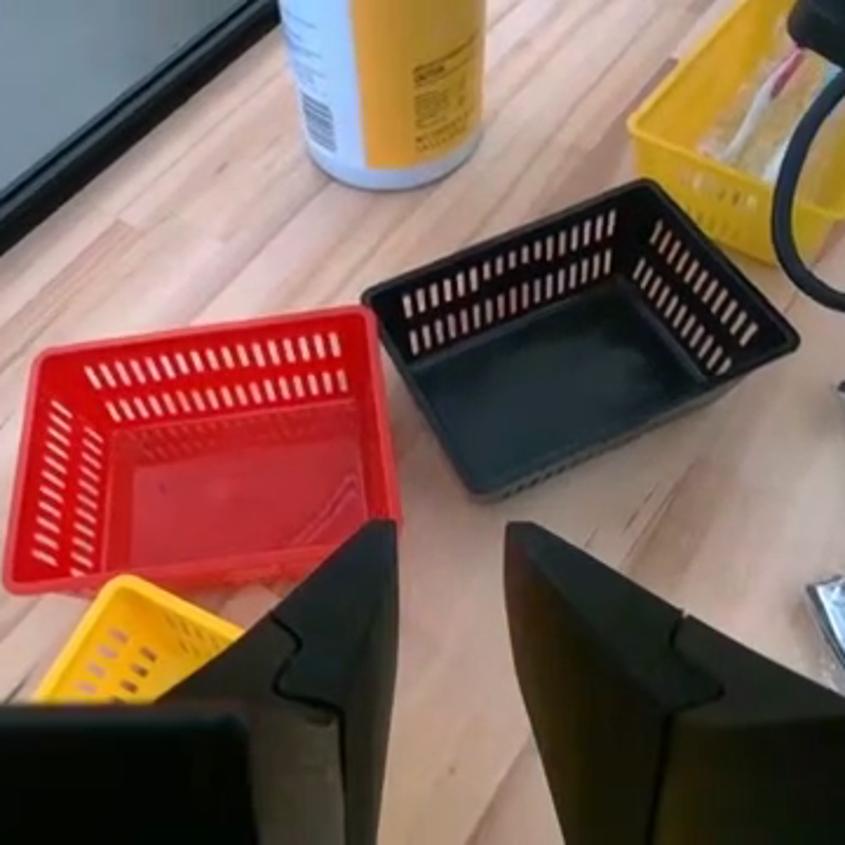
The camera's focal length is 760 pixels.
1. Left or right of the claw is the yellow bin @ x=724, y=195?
right
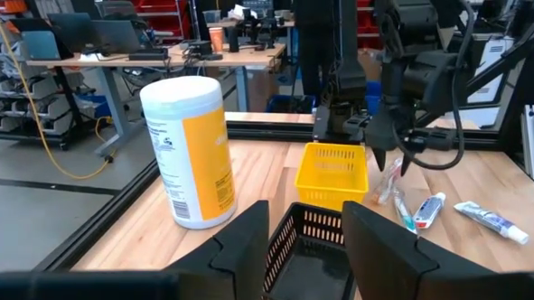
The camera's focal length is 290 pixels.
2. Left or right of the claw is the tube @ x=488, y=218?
right
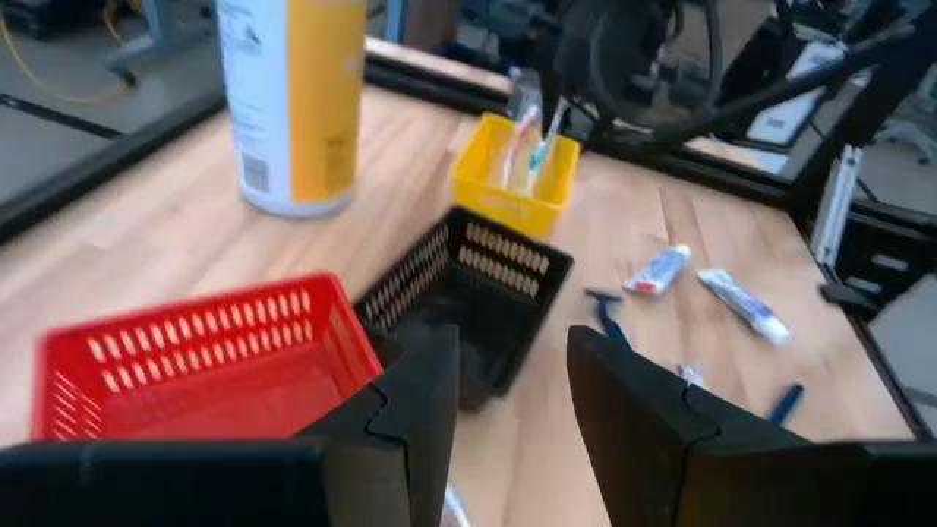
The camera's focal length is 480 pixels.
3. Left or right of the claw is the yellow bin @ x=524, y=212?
right
